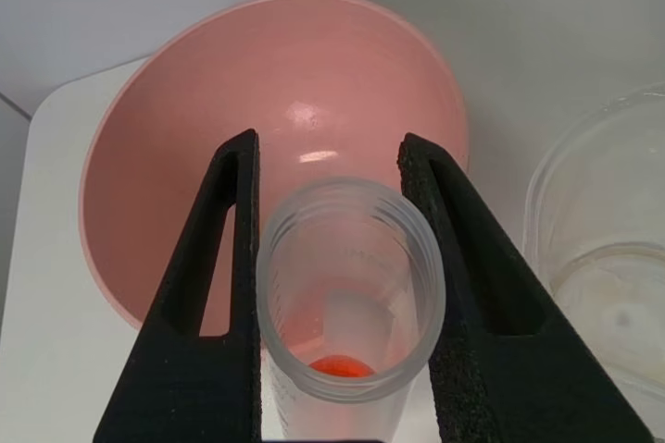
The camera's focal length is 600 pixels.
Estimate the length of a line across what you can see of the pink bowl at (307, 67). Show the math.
Real size ≈ 14.7 cm
Edges: (81, 217), (431, 45)
Apparent size = √((431 - 81)² + (217 - 45)²) = 390 px
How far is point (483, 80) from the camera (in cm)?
28.9
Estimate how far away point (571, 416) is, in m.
0.07
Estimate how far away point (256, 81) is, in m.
0.28
